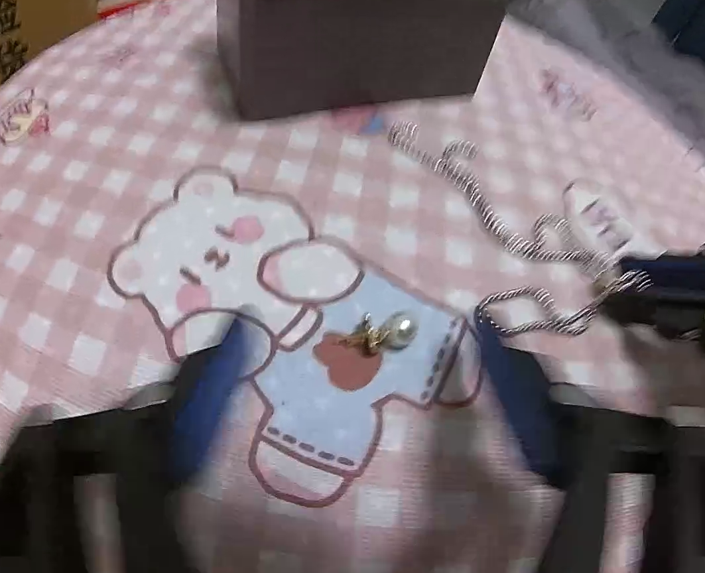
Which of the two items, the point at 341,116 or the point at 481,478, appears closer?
the point at 481,478

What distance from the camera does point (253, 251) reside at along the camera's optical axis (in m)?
0.144

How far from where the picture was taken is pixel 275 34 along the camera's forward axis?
141mm

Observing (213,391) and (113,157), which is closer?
(213,391)

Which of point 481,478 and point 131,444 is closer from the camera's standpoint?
point 131,444

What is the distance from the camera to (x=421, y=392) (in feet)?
0.416

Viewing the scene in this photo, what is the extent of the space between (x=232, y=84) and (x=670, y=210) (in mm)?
273

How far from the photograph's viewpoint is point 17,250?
12.3 cm

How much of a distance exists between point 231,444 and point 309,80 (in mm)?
152

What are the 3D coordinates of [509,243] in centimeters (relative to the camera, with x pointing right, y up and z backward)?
(6.7, 1.7, -16.5)

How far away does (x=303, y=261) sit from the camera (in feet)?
0.475

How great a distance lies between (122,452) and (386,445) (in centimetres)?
7.5

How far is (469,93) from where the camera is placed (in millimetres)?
217

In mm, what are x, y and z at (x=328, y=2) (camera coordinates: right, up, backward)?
(-10, 112, -136)

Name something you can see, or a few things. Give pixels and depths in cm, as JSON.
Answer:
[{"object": "little pearl earring", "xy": [389, 333], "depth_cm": 13.4}]

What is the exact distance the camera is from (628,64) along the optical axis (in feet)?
2.787

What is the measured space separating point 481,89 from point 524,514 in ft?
0.764

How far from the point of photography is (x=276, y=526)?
0.099 m
